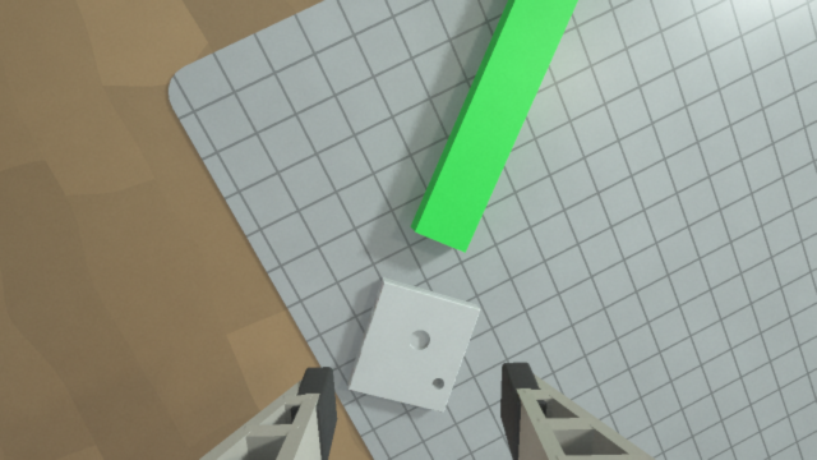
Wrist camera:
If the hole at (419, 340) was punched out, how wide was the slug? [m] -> Around 0.01m
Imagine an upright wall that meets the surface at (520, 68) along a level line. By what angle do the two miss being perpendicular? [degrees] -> Around 0 deg
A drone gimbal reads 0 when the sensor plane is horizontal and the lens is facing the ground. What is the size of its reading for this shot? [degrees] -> Around 12 deg
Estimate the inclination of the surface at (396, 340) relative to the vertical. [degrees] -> Around 90 deg
